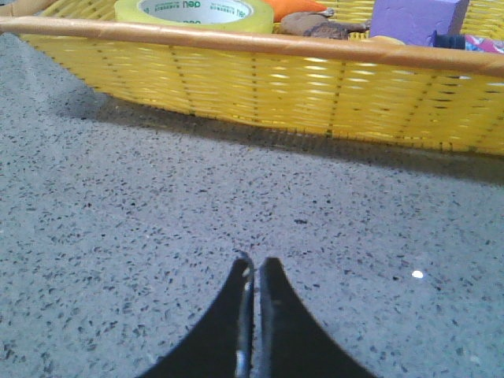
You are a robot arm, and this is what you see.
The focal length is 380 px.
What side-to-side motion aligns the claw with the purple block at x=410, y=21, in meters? 0.126 m to the right
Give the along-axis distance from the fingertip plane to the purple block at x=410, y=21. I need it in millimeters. 232 mm
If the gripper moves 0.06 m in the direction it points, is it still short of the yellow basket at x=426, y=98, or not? yes
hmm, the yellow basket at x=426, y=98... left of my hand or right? right
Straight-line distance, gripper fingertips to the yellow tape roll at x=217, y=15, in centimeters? 26.2 cm
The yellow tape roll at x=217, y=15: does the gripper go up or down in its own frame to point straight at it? up
